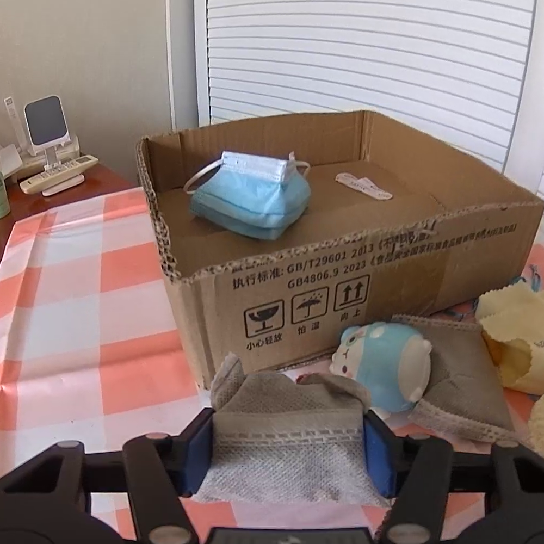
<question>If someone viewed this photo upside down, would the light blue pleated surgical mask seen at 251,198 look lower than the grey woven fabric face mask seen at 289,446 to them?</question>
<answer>Yes</answer>
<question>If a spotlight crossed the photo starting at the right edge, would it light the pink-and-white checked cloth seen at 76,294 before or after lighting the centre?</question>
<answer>After</answer>
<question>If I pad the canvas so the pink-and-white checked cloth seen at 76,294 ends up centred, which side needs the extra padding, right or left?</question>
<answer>Left</answer>
